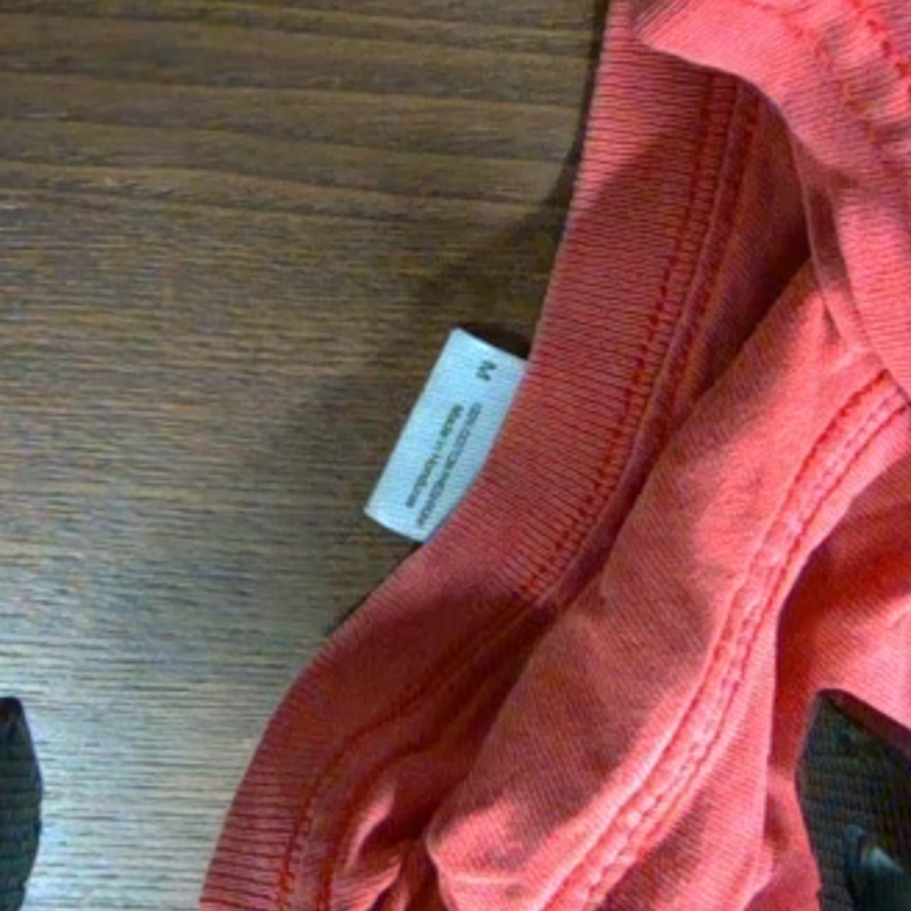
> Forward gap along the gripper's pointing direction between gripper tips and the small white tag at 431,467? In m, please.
0.053 m more.
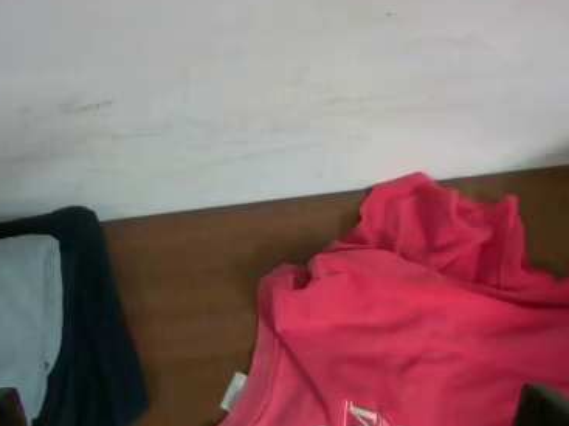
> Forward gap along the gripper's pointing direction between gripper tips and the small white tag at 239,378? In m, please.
0.277 m more.
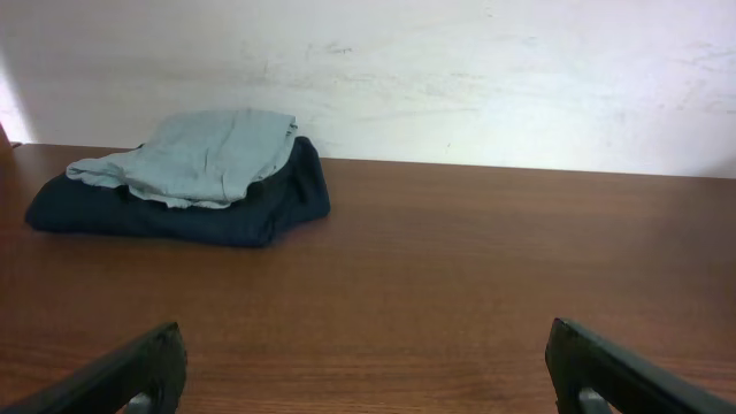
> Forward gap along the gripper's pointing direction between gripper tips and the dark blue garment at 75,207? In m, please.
0.283 m more.
